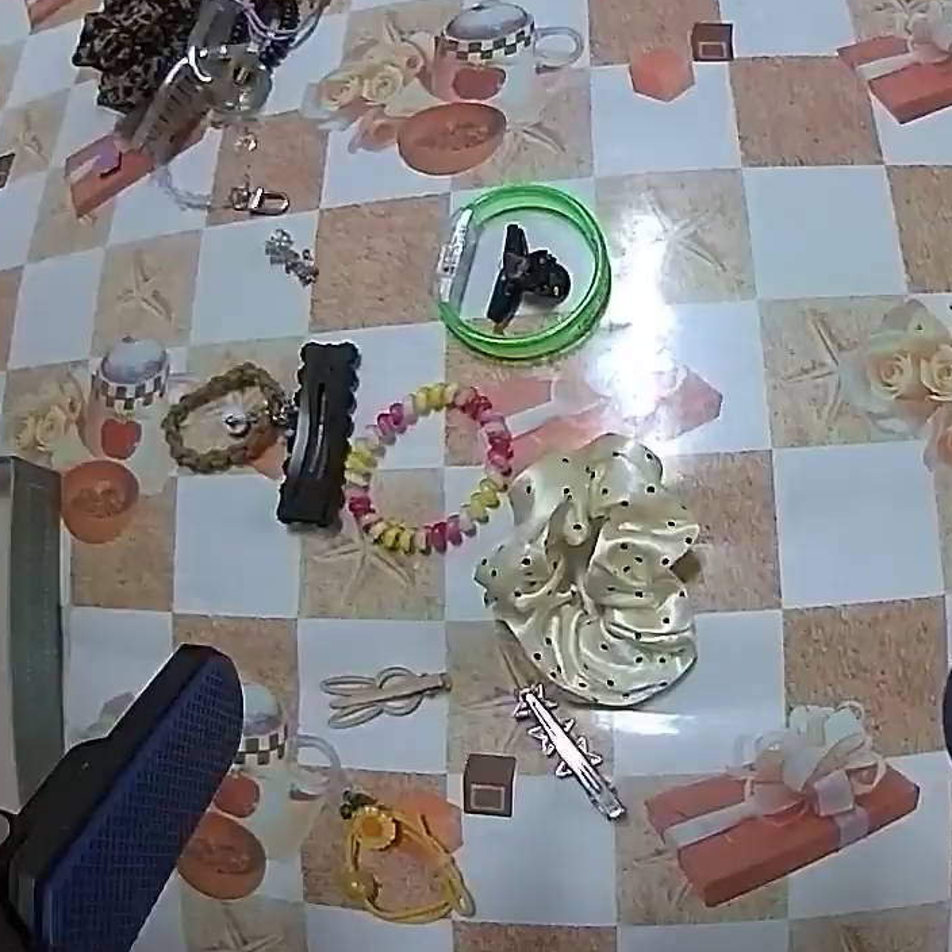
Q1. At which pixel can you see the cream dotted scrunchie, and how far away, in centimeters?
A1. (599, 571), 28.6 cm

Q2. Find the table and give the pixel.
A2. (883, 199)

